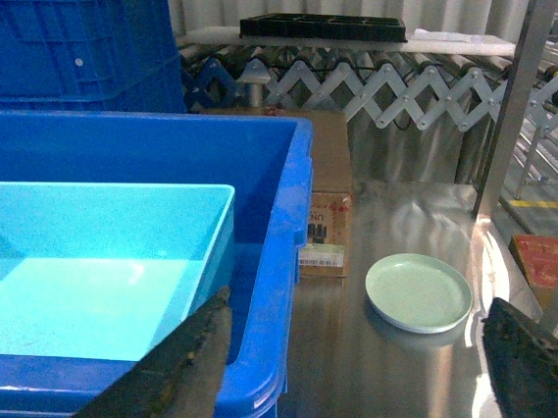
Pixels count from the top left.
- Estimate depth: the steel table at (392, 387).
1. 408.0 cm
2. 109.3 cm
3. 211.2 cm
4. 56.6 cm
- 4
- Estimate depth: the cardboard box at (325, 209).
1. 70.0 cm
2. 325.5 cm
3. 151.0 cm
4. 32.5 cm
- 1
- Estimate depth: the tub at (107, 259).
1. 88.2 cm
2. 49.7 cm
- 2
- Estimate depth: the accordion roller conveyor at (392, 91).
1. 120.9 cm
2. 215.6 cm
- 1
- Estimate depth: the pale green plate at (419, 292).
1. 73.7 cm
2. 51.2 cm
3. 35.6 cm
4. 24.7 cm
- 1
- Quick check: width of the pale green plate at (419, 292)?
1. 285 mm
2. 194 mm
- 2
